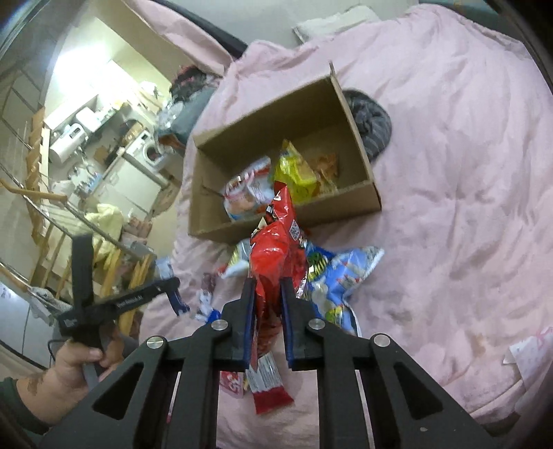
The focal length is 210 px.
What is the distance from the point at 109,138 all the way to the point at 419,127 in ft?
11.630

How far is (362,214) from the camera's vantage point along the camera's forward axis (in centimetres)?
26.4

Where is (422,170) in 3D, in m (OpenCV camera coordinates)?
(0.215, -0.083, 0.232)

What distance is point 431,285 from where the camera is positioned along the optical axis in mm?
159

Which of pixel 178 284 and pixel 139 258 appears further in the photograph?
pixel 139 258

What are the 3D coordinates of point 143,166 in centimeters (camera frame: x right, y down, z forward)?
(-166.7, -84.4, 241.2)

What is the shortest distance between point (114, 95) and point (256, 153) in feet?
10.748

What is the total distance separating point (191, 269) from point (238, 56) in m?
1.268

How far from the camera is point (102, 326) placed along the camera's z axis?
0.154 meters

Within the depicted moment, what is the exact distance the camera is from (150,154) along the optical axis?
2523 millimetres

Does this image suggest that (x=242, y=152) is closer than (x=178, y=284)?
No

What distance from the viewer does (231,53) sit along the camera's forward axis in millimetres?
943

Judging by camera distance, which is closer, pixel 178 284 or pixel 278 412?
pixel 278 412

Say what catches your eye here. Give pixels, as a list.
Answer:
- white pillow (331, 22)
- wooden rack (45, 214)
- small white paper (528, 349)

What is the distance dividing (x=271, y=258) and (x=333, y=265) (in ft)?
0.385

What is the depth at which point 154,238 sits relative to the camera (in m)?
2.023

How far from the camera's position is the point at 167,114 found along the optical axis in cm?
89.1

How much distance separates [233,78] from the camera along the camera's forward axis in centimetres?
74.8
